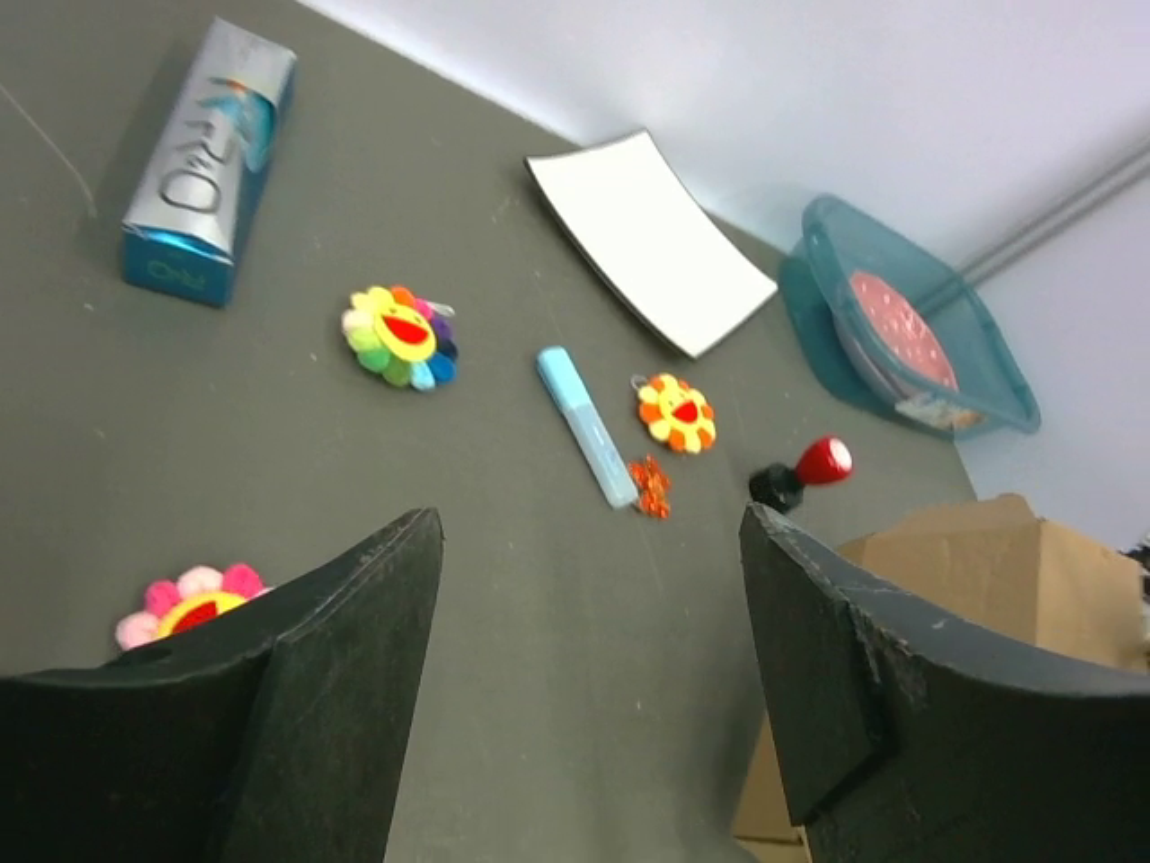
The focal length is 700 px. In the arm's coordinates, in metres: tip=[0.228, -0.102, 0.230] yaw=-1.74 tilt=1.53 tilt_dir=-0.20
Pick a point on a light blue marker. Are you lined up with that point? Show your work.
Light blue marker: at (557, 369)
Where the gripper would land if lowered straight down: (295, 737)
Error right in the image ~ 0.108 m
Error up in the image ~ 0.248 m
Image right, in the arm's axes = (cos(yaw), sin(yaw)) = (cos(-1.74), sin(-1.74)) = (-0.168, -0.986)
Image up, in the arm's axes = (-sin(yaw), cos(yaw)) = (0.986, -0.168)
Move = error right * image right + error up * image up = 0.108 * (-0.168, -0.986) + 0.248 * (0.986, -0.168) = (0.226, -0.148) m
Target = tip + move = (0.228, -0.102) + (0.226, -0.148) = (0.454, -0.250) m
Distance to move = sqrt(0.226**2 + (-0.148)**2) = 0.270 m
Lined up (within 0.02 m)? 0.270 >= 0.02, so no
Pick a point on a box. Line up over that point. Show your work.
Box: at (1016, 574)
Where the gripper would land if lowered straight down: (295, 737)
Error right in the image ~ 0.268 m
Error up in the image ~ 0.074 m
Image right, in the arm's axes = (cos(yaw), sin(yaw)) = (cos(-1.74), sin(-1.74)) = (-0.168, -0.986)
Image up, in the arm's axes = (-sin(yaw), cos(yaw)) = (0.986, -0.168)
Move = error right * image right + error up * image up = 0.268 * (-0.168, -0.986) + 0.074 * (0.986, -0.168) = (0.028, -0.277) m
Target = tip + move = (0.228, -0.102) + (0.028, -0.277) = (0.256, -0.379) m
Distance to move = sqrt(0.028**2 + (-0.277)**2) = 0.278 m
Already lined up (within 0.02 m)? 0.278 >= 0.02, so no
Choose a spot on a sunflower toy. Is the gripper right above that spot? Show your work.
Sunflower toy: at (398, 333)
Where the gripper would land if lowered straight down: (295, 737)
Error right in the image ~ -0.003 m
Error up in the image ~ 0.217 m
Image right, in the arm's axes = (cos(yaw), sin(yaw)) = (cos(-1.74), sin(-1.74)) = (-0.168, -0.986)
Image up, in the arm's axes = (-sin(yaw), cos(yaw)) = (0.986, -0.168)
Move = error right * image right + error up * image up = -0.003 * (-0.168, -0.986) + 0.217 * (0.986, -0.168) = (0.214, -0.033) m
Target = tip + move = (0.228, -0.102) + (0.214, -0.033) = (0.442, -0.135) m
Distance to move = sqrt(0.214**2 + (-0.033)**2) = 0.217 m
Lined up (within 0.02 m)? 0.217 >= 0.02, so no
